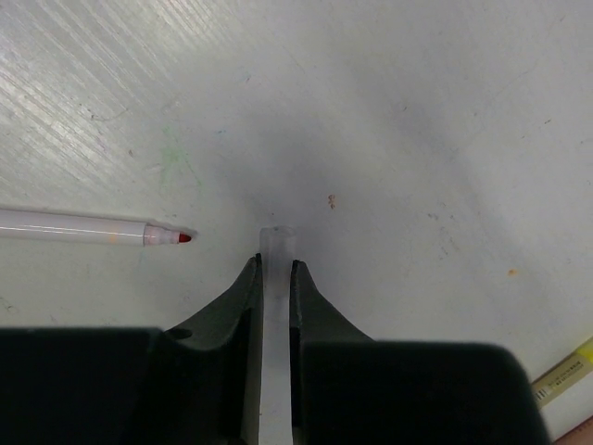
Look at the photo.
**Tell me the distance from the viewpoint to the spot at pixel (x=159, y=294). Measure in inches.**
5.8in.

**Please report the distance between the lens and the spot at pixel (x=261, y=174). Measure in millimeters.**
139mm.

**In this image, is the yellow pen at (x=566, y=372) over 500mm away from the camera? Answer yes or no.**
No.

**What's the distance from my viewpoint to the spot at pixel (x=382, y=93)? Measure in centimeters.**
13.7cm.

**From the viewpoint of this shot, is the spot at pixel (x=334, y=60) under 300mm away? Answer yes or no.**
Yes.

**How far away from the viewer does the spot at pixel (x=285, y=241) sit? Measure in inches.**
6.0in.

